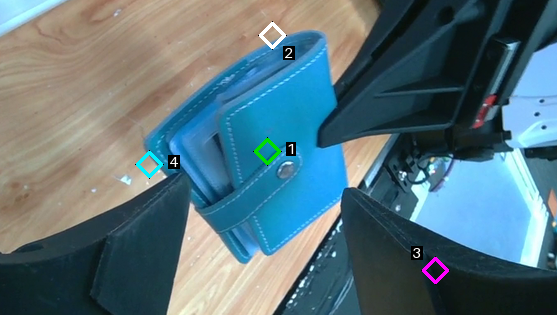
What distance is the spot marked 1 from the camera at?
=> Looks like 15.6 cm.
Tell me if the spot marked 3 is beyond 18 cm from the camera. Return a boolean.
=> False
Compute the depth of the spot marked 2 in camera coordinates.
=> The camera is 44.5 cm from the spot marked 2.
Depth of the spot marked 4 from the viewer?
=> Its depth is about 33.6 cm.
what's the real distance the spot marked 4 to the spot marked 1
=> Around 21.6 cm, point to point.
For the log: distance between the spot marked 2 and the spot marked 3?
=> Just about 41.5 cm.
